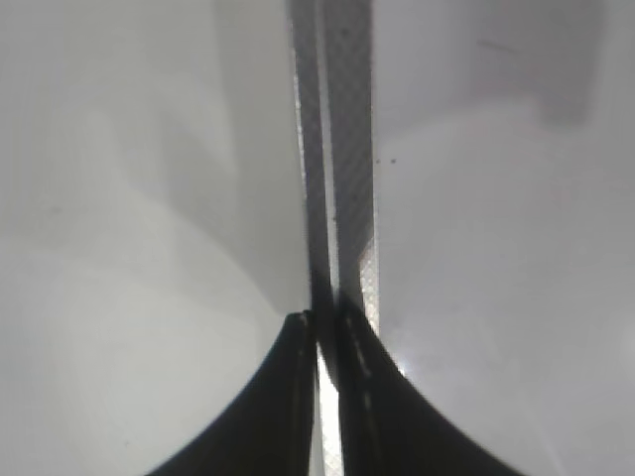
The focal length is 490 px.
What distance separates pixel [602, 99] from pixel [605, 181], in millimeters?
19 millimeters.
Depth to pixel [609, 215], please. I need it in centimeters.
11.8 centimeters.
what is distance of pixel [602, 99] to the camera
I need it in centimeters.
10.8 centimeters.
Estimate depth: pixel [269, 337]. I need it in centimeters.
13.1 centimeters.
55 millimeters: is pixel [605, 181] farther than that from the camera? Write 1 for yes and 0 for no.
1
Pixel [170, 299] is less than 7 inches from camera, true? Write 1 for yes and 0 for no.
1
